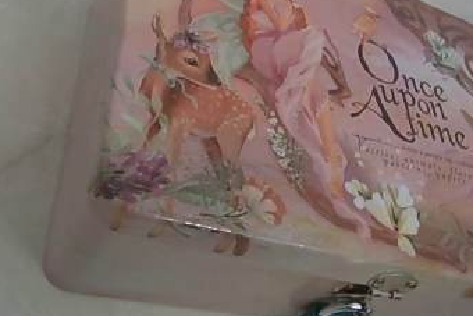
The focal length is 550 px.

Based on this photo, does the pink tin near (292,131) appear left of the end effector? No
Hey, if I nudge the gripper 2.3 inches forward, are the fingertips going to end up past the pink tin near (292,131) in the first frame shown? No
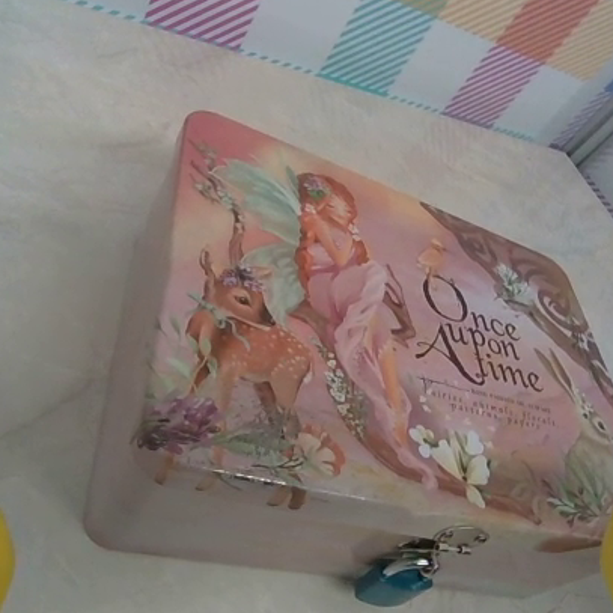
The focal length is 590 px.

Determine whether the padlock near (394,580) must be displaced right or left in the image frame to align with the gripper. Left
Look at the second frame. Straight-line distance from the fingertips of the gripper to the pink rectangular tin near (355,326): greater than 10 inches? No
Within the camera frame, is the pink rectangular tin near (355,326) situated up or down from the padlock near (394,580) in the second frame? Up
